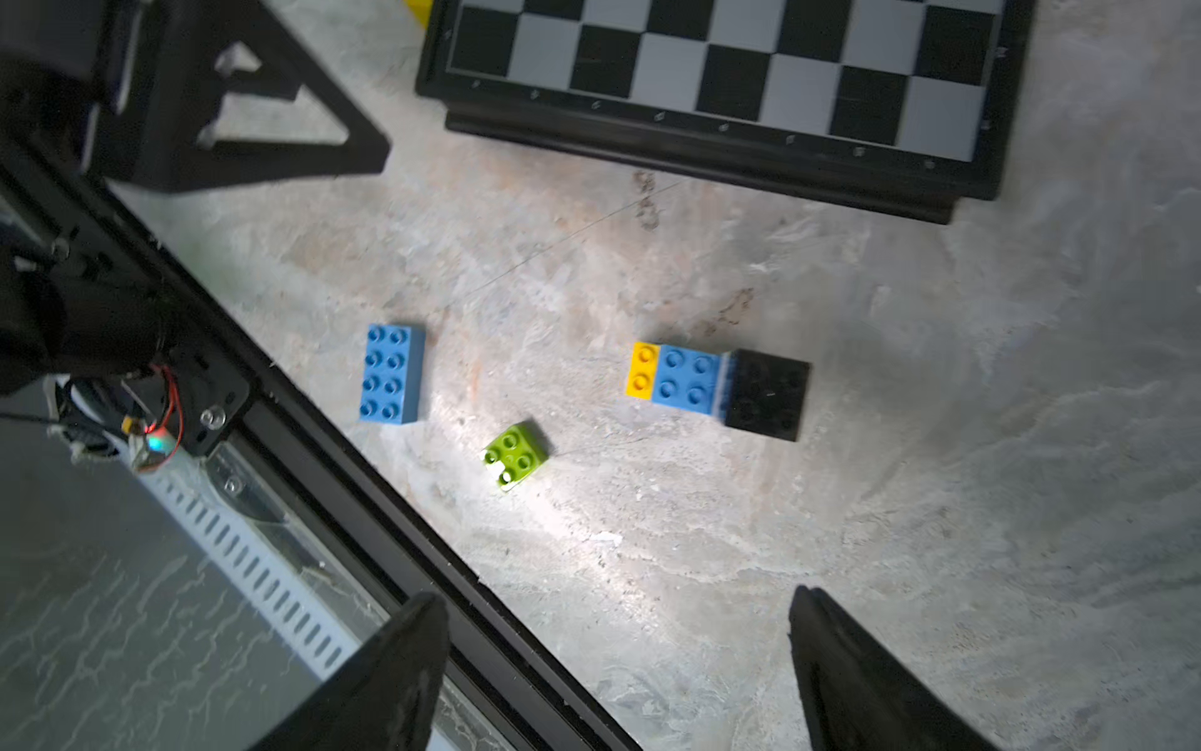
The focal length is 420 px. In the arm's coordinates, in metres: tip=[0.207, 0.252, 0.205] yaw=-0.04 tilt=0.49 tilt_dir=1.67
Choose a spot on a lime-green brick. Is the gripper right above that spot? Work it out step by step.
Lime-green brick: pixel (515, 455)
Spot straight below the gripper: (636, 453)
Gap right in the picture ≈ -0.083 m
Gap up in the picture ≈ 0.001 m
Picture right, in the arm's axes = (cos(yaw), sin(yaw)) = (cos(-0.04), sin(-0.04)) = (0.999, -0.040)
Picture up, in the arm's axes = (-sin(yaw), cos(yaw)) = (0.040, 0.999)
Move = gap right · picture right + gap up · picture up = -0.083 · (0.999, -0.040) + 0.001 · (0.040, 0.999) = (-0.083, 0.004) m
New position = tip + move = (0.207, 0.252) + (-0.083, 0.004) = (0.124, 0.256) m
Distance to move = √((-0.083)² + 0.004²) = 0.083 m
Lined up (within 0.02 m)? 0.083 ≥ 0.02, so no
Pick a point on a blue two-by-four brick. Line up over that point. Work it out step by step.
Blue two-by-four brick: pixel (394, 358)
Spot straight below the gripper: (636, 453)
Gap right in the picture ≈ -0.167 m
Gap up in the picture ≈ 0.062 m
Picture right, in the arm's axes = (cos(yaw), sin(yaw)) = (cos(-0.04), sin(-0.04)) = (0.999, -0.040)
Picture up, in the arm's axes = (-sin(yaw), cos(yaw)) = (0.040, 0.999)
Move = gap right · picture right + gap up · picture up = -0.167 · (0.999, -0.040) + 0.062 · (0.040, 0.999) = (-0.164, 0.069) m
New position = tip + move = (0.207, 0.252) + (-0.164, 0.069) = (0.043, 0.321) m
Distance to move = √((-0.164)² + 0.069²) = 0.178 m
Lined up to begin with (within 0.02 m)? 0.178 ≥ 0.02, so no
